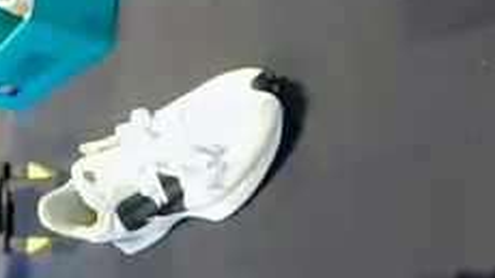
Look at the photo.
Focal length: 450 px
**Depth of the shoe located at <194, 156> from the viewer, in metres? No need to be exact. Leave out the unit.**
0.37

**Hey, how wide's the shoe located at <194, 156>, in metres? No need to be exact. Leave out the unit.**
0.11

**Tell me the distance from the viewpoint to the teal shoebox located at <18, 59>. Use metres. No need to be exact. Leave out the unit.**
0.66

